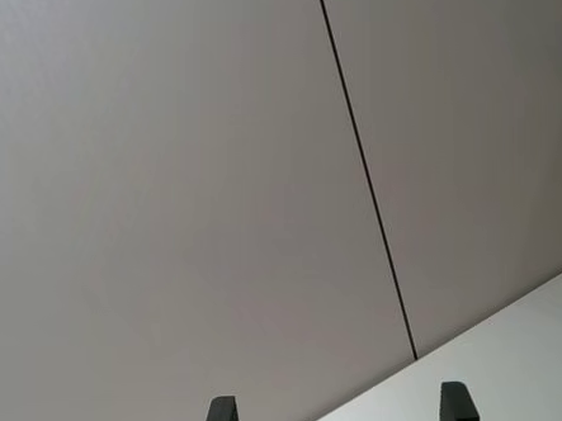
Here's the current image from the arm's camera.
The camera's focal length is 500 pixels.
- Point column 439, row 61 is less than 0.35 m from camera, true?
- No
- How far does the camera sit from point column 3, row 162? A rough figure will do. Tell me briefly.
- Estimated at 0.41 m.
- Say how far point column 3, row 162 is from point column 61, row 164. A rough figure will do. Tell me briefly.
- It's about 0.04 m.
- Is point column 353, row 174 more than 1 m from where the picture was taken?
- No
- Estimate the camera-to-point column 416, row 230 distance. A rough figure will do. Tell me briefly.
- Depth: 0.58 m.
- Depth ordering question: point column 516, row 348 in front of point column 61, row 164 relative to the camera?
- No
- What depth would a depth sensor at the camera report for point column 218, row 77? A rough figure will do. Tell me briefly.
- About 0.47 m.
